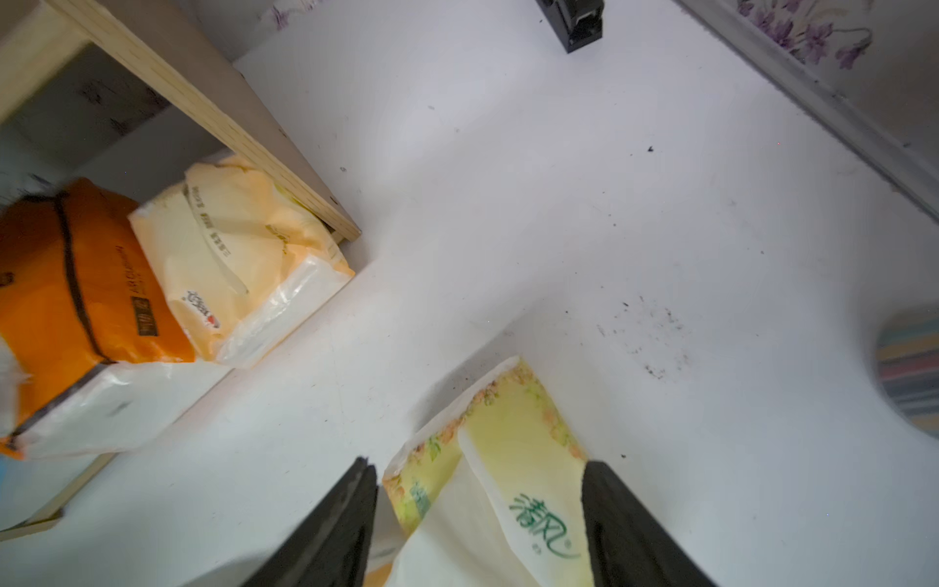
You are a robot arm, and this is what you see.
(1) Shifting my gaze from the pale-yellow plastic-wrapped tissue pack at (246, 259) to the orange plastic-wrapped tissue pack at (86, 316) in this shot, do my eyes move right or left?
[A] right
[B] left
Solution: B
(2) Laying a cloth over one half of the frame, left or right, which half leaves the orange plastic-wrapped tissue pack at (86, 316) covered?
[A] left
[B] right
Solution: A
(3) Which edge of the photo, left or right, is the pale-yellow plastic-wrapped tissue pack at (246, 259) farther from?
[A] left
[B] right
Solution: B
